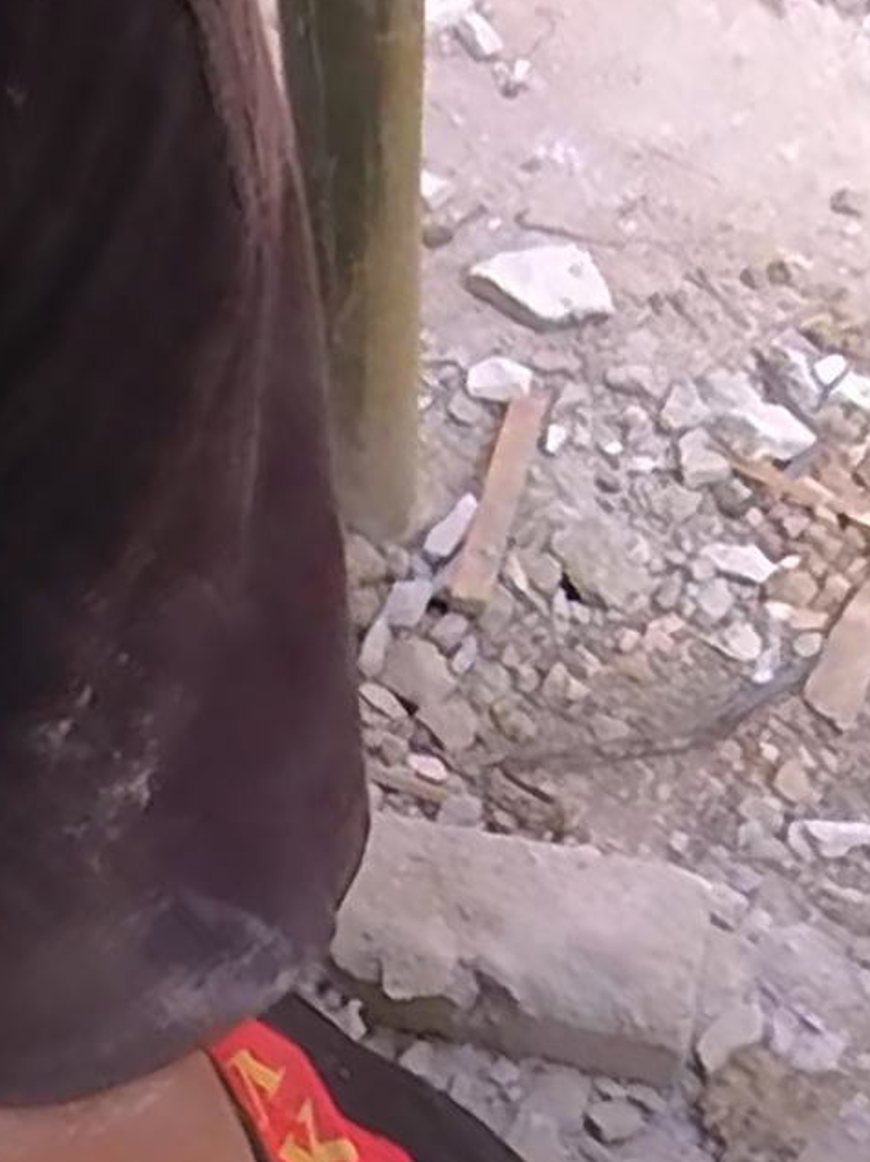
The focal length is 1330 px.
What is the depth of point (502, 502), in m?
0.882
